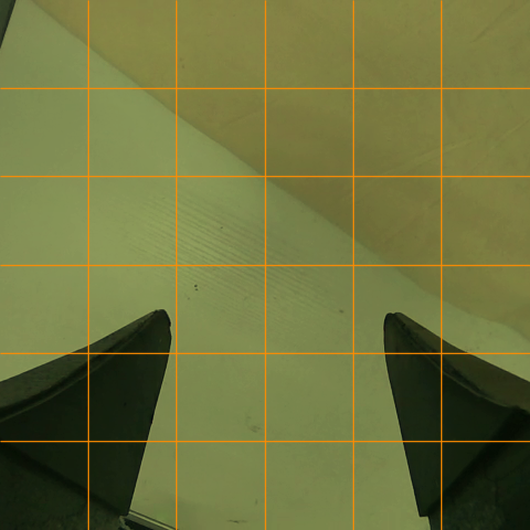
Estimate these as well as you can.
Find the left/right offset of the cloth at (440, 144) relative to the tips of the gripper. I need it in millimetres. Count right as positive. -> +104
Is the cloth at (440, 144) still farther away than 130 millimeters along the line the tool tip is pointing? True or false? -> True
